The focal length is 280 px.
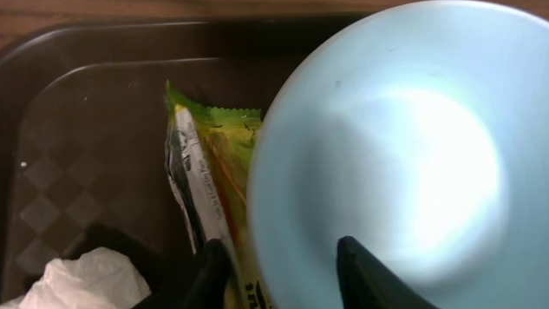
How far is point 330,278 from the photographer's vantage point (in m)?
0.10

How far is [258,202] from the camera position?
8.2cm

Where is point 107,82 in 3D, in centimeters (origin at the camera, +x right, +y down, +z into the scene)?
(-7.9, -3.4, 13.2)

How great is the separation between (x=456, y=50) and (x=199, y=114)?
0.11 metres

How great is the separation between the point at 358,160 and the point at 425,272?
0.05 metres

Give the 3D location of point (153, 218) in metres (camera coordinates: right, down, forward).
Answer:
(-0.052, 0.027, 0.120)

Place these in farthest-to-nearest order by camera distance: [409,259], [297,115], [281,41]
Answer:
1. [281,41]
2. [409,259]
3. [297,115]

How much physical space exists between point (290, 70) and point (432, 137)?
74 mm

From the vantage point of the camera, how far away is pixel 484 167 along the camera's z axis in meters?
0.12

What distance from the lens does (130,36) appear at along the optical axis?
5.22 inches

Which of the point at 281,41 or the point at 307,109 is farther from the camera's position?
the point at 281,41

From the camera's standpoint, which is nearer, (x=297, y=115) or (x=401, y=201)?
(x=297, y=115)

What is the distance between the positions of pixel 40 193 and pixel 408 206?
157 mm

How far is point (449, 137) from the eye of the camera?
0.12 metres

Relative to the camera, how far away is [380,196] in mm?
119

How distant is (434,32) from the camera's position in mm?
96

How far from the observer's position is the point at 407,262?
11.4 centimetres

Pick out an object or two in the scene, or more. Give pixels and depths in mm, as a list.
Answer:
- yellow-green wrapper [212,161]: 117 mm
- white tissue [84,279]: 95 mm
